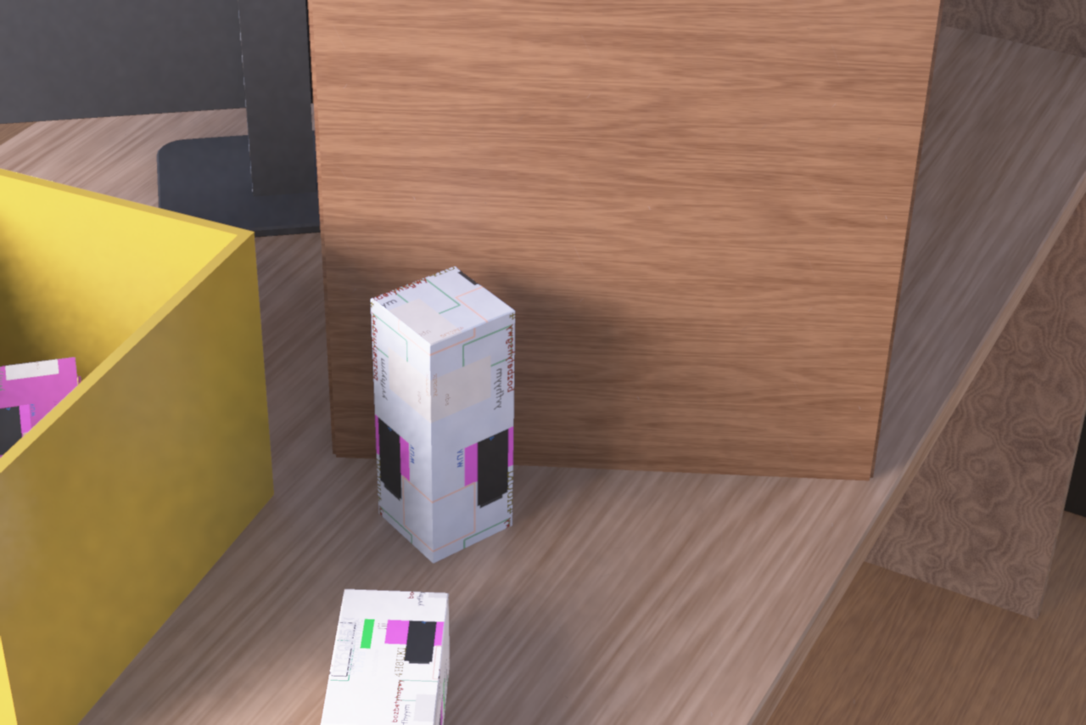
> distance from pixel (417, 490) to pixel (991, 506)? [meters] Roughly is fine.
1.2 m
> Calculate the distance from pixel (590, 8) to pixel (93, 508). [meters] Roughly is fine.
0.4 m
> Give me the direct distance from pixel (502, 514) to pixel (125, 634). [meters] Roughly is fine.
0.3 m
